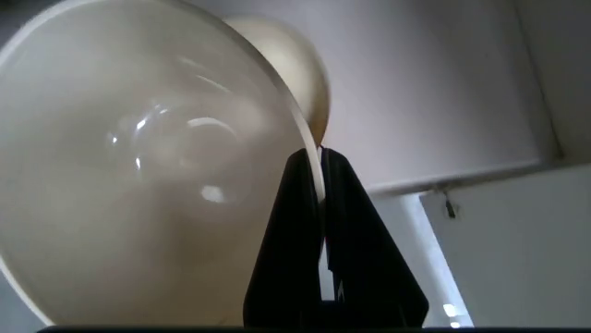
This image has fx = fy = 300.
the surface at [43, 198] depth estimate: 16.2 cm.
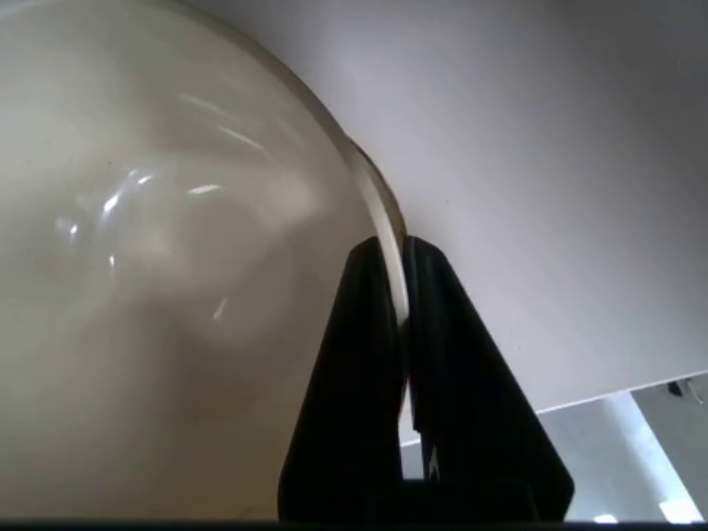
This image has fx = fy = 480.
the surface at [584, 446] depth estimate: 53.4 cm.
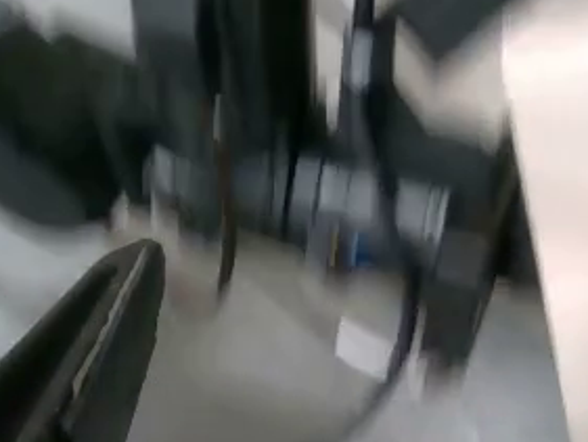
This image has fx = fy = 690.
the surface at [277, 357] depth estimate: 95.4 cm.
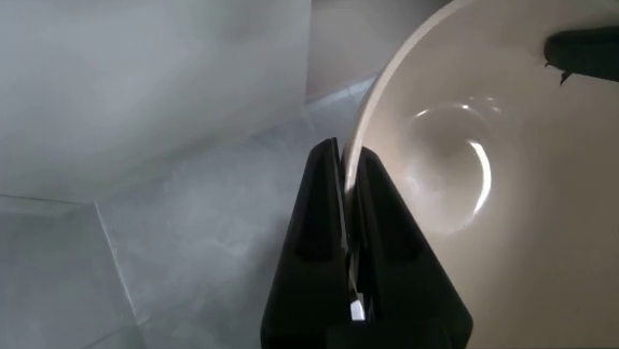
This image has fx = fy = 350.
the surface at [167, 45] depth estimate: 29.2 cm.
